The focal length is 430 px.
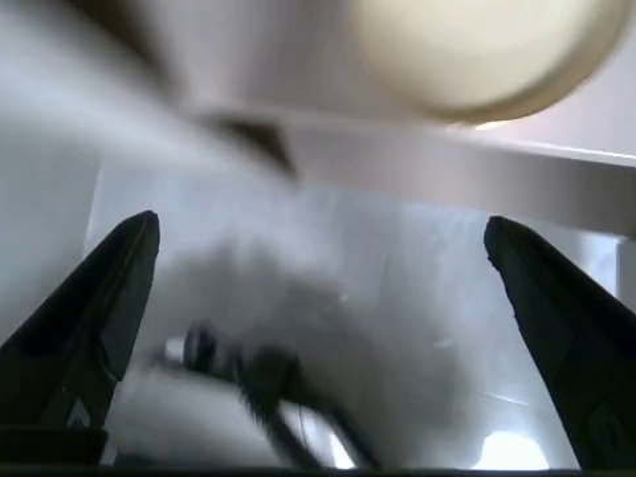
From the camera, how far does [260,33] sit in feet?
0.98

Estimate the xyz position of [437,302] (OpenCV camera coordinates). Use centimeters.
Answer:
(17.7, 9.6, 65.9)

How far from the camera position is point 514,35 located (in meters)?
0.26

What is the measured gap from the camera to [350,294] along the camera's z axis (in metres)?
0.69

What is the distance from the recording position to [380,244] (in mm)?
680

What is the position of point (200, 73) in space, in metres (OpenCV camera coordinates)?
(-0.084, -0.118, 0.306)

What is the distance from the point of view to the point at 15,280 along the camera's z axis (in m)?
0.66

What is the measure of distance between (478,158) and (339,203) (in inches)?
9.21

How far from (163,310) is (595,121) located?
2.318 ft

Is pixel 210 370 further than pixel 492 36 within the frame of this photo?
Yes

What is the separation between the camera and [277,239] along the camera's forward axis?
719 millimetres

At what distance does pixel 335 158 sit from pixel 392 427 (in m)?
0.42

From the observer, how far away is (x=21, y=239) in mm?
663

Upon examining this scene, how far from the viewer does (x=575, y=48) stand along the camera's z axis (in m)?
0.25

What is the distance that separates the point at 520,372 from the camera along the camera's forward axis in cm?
63.1

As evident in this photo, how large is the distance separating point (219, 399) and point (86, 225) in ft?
1.61

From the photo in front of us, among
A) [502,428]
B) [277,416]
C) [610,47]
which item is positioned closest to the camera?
[610,47]

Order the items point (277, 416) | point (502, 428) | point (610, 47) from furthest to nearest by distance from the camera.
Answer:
point (502, 428), point (277, 416), point (610, 47)

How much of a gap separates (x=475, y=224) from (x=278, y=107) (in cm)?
44.3

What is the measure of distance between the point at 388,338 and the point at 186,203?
41.1 centimetres

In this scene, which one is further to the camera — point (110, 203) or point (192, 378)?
point (110, 203)

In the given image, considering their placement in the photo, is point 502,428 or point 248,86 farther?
point 502,428

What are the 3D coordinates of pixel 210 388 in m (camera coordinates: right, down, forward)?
(-0.122, 0.169, 0.483)
